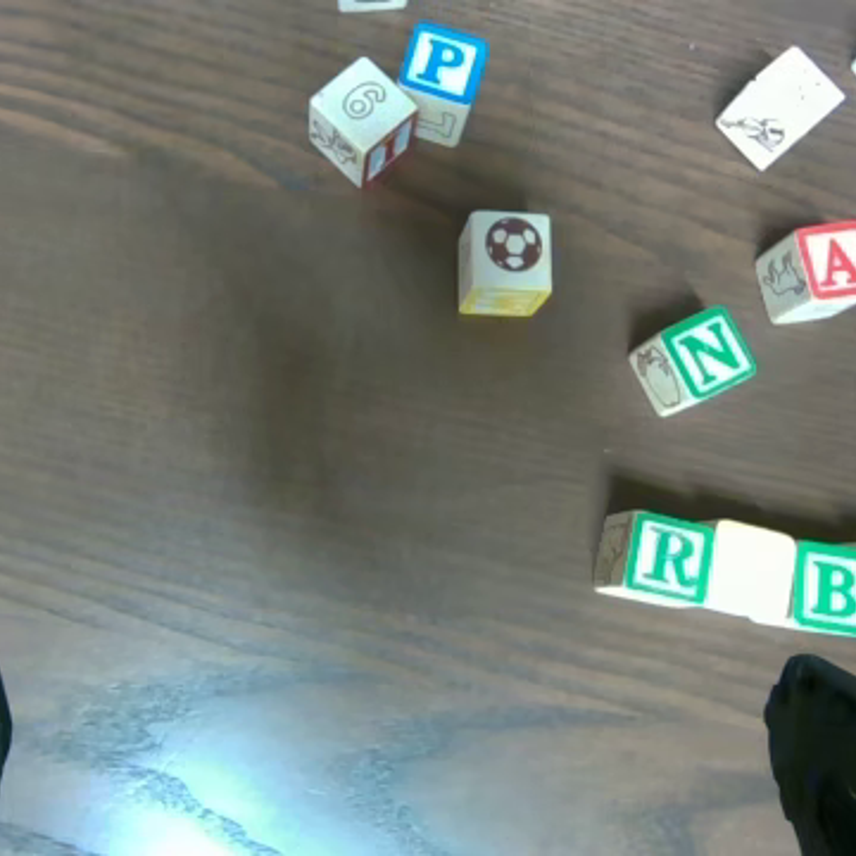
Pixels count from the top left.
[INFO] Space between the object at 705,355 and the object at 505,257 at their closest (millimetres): 43 mm
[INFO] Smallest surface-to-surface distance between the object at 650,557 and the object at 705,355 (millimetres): 43 mm
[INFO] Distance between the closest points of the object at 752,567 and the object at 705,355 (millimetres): 42 mm
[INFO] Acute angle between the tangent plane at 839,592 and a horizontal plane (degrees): 1°
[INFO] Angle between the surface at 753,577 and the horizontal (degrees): 2°
